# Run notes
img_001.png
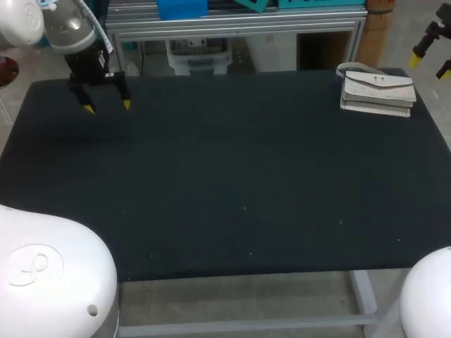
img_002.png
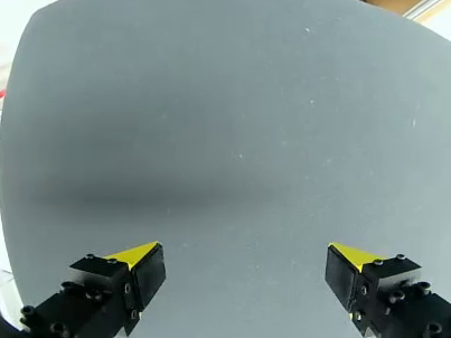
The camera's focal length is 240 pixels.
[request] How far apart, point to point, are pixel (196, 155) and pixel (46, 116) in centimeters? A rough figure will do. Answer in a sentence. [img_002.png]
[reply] The 3D distance between pixel (196, 155) and pixel (46, 116) comes to 19 cm.
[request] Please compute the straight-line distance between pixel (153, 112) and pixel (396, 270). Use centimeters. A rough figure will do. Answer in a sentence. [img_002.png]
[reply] Pixel (153, 112) and pixel (396, 270) are 23 cm apart.
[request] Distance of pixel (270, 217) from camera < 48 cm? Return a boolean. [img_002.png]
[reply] true
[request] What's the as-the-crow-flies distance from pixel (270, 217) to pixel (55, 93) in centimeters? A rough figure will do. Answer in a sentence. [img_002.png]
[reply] Going straight from pixel (270, 217) to pixel (55, 93) covers 29 cm.
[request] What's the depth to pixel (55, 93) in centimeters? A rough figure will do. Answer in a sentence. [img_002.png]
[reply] The image puts pixel (55, 93) at a depth of 22 cm.
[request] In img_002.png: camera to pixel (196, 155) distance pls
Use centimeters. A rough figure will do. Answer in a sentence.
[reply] From the look of it, pixel (196, 155) is 23 cm from the camera.
